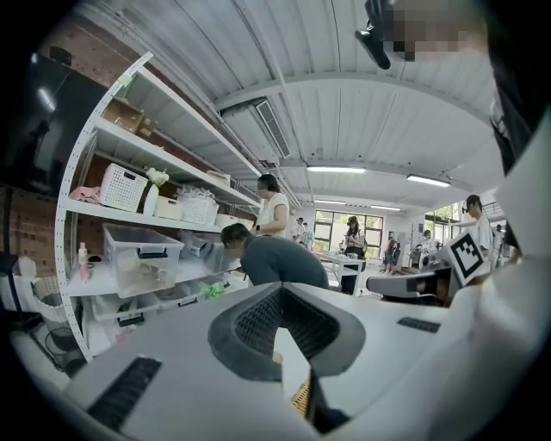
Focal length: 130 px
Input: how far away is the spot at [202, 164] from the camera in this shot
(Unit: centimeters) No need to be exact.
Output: About 154 cm from the camera.
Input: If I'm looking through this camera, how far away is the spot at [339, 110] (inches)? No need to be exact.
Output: Somewhere near 57 in.
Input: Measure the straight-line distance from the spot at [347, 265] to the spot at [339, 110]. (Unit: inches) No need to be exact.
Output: roughly 104 in
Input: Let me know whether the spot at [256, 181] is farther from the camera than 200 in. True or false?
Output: false
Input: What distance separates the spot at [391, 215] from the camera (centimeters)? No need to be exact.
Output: Around 443 cm.
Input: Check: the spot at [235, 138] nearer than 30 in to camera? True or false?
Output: false
